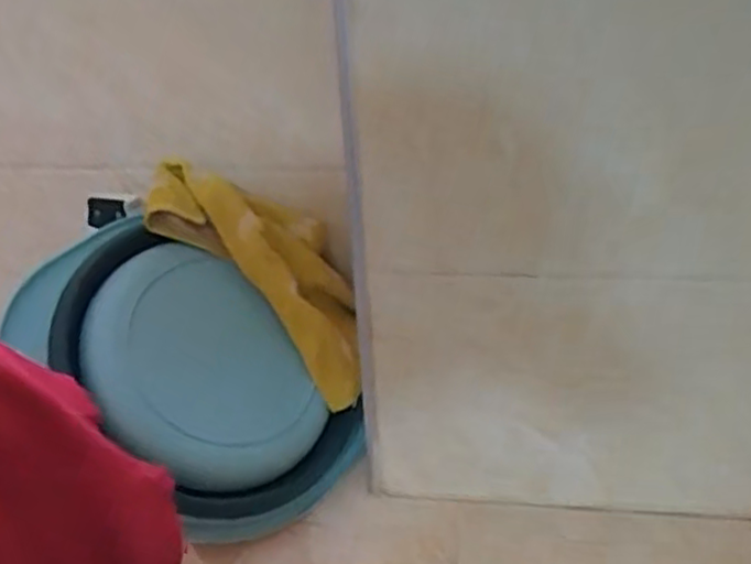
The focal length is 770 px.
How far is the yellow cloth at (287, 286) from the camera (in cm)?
90.2
